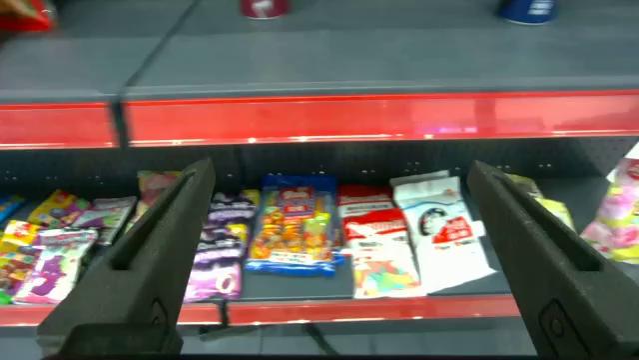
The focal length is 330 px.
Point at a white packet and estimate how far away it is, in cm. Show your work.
Pixel: (449, 249)
Endpoints: (427, 181), (460, 284)
Apparent size = √((460 - 427)² + (284 - 181)²) = 108 px
Actual size ≈ 21.2 cm
Depth = focal length · actual size / apparent size = 330 · 21.2 / 108 = 64.8 cm
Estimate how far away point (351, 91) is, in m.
0.278
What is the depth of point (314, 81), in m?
0.289
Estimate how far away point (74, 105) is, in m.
0.286
